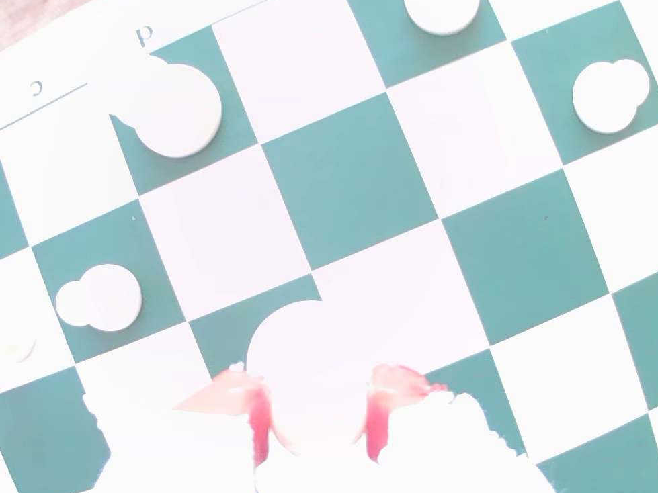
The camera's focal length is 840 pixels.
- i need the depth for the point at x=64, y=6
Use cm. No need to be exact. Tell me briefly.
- Its depth is about 23 centimetres.
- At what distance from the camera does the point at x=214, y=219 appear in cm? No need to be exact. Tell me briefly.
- 23 centimetres, roughly.
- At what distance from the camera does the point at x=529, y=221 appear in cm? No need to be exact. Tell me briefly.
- I'd say 22 centimetres.
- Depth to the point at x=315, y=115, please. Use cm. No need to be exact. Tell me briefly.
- It's roughly 22 centimetres from the lens.
